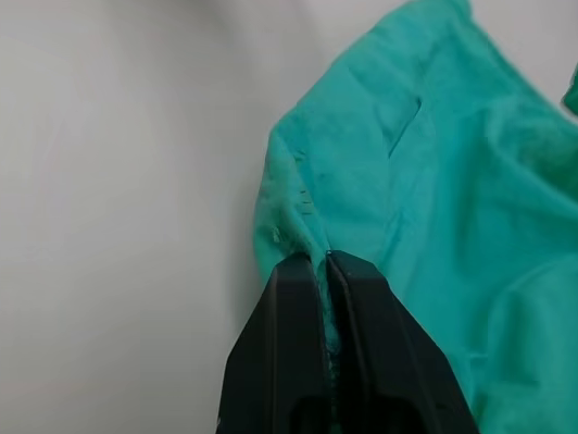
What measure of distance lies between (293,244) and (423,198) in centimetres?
8.0

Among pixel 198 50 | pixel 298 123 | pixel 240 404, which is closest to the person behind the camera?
pixel 240 404

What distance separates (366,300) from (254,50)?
160 millimetres

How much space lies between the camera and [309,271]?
80mm

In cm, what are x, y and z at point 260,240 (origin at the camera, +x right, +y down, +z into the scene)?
(-0.7, 0.6, 10.8)

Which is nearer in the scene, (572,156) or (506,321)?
(506,321)

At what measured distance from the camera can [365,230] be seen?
0.411 ft

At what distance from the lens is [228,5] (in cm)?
20.6

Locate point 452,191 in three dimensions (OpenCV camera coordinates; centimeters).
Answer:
(6.7, -1.0, 17.6)

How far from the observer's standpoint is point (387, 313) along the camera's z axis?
7.0cm

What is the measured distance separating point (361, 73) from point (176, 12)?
0.090 meters

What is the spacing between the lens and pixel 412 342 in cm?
6.7

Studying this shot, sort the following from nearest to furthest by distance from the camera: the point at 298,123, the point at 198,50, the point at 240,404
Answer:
the point at 240,404
the point at 298,123
the point at 198,50

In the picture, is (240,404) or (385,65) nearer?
(240,404)

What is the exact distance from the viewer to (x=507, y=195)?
7.00 inches

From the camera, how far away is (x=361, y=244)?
122 millimetres

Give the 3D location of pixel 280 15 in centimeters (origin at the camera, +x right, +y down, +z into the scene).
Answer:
(-0.4, -10.3, 21.9)

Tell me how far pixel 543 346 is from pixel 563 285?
3.1cm

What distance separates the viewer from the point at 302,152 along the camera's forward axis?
0.415 ft

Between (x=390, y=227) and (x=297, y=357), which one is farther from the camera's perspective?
(x=390, y=227)

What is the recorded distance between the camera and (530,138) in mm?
208

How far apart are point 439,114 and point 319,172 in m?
0.100

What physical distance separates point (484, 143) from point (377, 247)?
98 millimetres
